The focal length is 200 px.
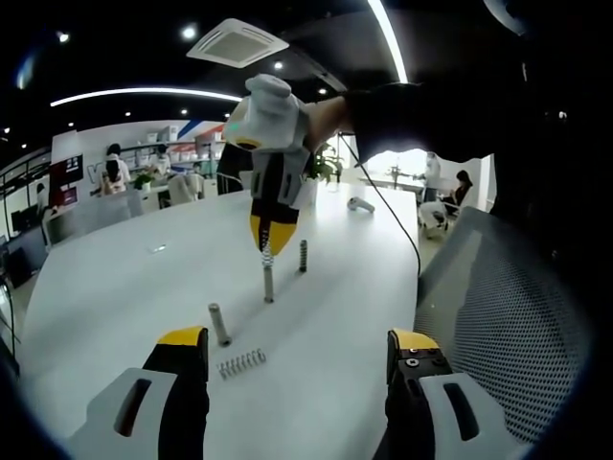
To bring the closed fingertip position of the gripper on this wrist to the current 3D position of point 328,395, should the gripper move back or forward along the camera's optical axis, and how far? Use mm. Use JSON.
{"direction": "forward", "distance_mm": 30}

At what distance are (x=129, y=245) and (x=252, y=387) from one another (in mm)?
594

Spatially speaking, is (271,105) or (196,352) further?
(271,105)

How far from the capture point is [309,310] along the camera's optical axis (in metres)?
0.271

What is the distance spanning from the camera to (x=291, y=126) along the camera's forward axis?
0.577 ft

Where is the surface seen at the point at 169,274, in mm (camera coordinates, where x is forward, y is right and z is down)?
(337, -271, 77)

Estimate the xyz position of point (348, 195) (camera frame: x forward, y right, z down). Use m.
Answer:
(1.261, 0.285, -0.259)

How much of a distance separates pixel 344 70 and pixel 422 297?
4497 millimetres

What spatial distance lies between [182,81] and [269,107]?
4467mm

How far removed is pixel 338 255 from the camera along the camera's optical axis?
439mm

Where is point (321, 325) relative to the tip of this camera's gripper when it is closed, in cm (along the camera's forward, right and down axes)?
(12.6, 1.9, 5.6)

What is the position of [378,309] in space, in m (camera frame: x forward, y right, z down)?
(0.267, 0.109, 0.106)

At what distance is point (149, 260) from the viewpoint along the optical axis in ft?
1.268

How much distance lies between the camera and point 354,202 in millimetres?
885

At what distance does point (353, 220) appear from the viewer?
2.319 ft

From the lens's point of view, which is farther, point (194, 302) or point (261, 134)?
point (194, 302)

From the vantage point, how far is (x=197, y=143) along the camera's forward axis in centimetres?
337.6

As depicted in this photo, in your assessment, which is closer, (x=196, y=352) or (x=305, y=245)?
(x=196, y=352)

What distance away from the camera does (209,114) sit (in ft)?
13.393

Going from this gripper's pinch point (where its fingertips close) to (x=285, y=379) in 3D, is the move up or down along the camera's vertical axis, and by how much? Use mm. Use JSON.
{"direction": "down", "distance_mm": 83}

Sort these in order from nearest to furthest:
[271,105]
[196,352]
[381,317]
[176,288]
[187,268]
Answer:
1. [196,352]
2. [271,105]
3. [381,317]
4. [176,288]
5. [187,268]

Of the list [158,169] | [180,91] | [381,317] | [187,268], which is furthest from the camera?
[158,169]

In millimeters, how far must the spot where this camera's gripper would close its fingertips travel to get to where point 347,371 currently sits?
107

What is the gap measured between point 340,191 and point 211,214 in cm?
95.5

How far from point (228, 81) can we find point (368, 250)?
15.044 feet

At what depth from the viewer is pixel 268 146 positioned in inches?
7.45

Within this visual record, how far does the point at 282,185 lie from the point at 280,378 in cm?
20.8
